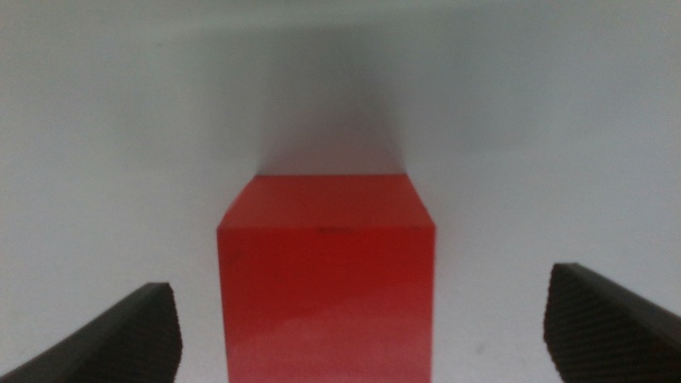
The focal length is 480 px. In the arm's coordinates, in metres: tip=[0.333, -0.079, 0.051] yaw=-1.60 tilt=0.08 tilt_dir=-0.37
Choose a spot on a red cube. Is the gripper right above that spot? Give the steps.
Red cube: at (327, 235)
Where the gripper would land: (356, 317)
Gap right in the image ≈ -0.007 m
Gap up in the image ≈ 0.022 m
Image right, in the arm's axes = (cos(yaw), sin(yaw)) = (cos(-1.60), sin(-1.60)) = (-0.029, -1.000)
Image up, in the arm's axes = (-sin(yaw), cos(yaw)) = (1.000, -0.029)
Move = gap right × image right + gap up × image up = -0.007 × (-0.029, -1.000) + 0.022 × (1.000, -0.029) = (0.022, 0.006) m
New position = tip + move = (0.333, -0.079) + (0.022, 0.006) = (0.355, -0.073) m
Distance to move = √(0.022² + 0.006²) = 0.023 m
Lined up (within 0.02 m)? 0.023 ≥ 0.02, so no
